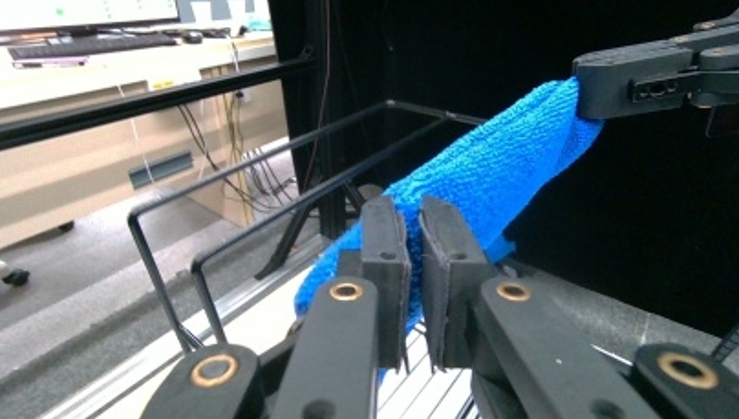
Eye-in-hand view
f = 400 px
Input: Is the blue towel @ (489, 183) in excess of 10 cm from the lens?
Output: Yes.
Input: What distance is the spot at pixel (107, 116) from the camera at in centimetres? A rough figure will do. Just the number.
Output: 83
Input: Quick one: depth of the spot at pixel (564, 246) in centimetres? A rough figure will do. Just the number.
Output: 118
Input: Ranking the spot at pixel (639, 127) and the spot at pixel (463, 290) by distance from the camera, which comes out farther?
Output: spot at pixel (639, 127)
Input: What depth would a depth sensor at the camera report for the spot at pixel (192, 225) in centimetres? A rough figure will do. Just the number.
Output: 170
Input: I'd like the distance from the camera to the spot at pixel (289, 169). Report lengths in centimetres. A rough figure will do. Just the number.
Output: 199
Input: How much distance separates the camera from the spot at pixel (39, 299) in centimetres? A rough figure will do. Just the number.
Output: 133
